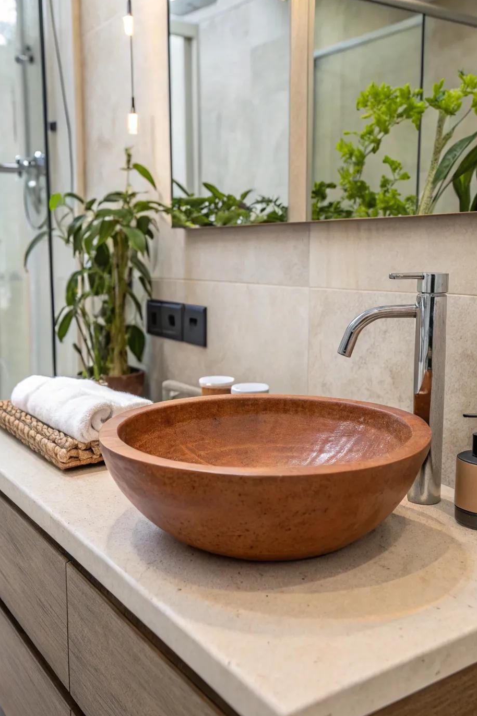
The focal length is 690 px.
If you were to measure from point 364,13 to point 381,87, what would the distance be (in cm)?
13

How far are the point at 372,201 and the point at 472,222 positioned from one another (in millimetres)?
196

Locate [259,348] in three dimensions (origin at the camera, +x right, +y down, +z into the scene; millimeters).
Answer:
(44, -21, 1477)

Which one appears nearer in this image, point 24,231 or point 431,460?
point 431,460

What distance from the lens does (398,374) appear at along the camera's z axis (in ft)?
3.73

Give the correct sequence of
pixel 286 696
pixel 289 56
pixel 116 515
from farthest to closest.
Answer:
pixel 289 56 → pixel 116 515 → pixel 286 696

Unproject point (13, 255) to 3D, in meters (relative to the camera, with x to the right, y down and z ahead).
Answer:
(-0.63, -0.29, 1.95)

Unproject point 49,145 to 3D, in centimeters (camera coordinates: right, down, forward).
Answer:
(-60, -68, 221)

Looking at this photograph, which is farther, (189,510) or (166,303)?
(166,303)

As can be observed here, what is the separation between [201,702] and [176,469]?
208 mm

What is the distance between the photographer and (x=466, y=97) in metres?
0.97

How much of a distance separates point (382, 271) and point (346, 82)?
33cm

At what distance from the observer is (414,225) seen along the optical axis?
42.2 inches

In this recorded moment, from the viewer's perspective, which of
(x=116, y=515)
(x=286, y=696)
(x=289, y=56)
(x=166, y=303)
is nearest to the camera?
(x=286, y=696)

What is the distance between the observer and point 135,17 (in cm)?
180

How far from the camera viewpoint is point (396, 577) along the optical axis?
73cm

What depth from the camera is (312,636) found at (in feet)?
2.04

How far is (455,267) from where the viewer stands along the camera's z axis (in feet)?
3.33

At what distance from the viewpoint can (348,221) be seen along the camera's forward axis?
1187 millimetres

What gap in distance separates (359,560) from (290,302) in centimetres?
69

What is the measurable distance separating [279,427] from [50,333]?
1.17 m

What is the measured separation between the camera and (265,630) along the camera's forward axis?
0.63 metres

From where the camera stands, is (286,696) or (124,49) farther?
(124,49)
